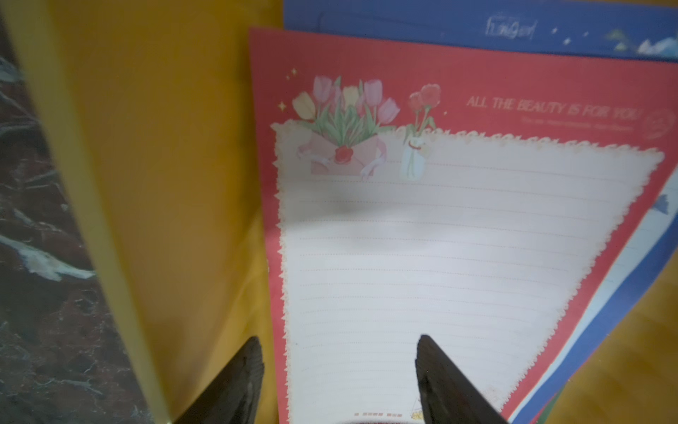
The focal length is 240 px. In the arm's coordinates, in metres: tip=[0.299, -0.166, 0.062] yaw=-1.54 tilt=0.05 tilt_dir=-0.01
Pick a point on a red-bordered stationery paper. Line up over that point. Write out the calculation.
Red-bordered stationery paper: at (464, 175)
Going straight down, the gripper lands at: (338, 280)
Gap right in the image ≈ 0.056 m
Gap up in the image ≈ 0.055 m
Image right, in the arm's axes = (cos(yaw), sin(yaw)) = (cos(-1.54), sin(-1.54)) = (0.031, -1.000)
Image up, in the arm's axes = (-sin(yaw), cos(yaw)) = (1.000, 0.031)
Move = gap right × image right + gap up × image up = 0.056 × (0.031, -1.000) + 0.055 × (1.000, 0.031) = (0.057, -0.054) m
New position = tip + move = (0.299, -0.166) + (0.057, -0.054) = (0.356, -0.220) m
Length of the move = √(0.057² + (-0.054)²) = 0.079 m
Already lined up (within 0.02 m)? 0.079 ≥ 0.02, so no
